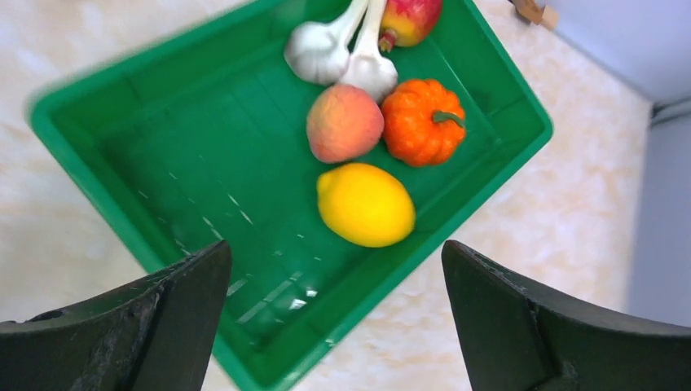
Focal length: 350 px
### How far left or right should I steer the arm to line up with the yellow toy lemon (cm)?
1.8 cm to the right

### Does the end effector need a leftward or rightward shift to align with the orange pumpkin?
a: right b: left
a

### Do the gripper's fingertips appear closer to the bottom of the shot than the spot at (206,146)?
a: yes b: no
a

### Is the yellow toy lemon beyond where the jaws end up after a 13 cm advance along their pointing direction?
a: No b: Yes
a

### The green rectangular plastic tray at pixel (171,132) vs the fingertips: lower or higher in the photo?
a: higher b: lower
a

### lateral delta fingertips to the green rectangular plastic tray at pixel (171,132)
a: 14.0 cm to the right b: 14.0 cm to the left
b

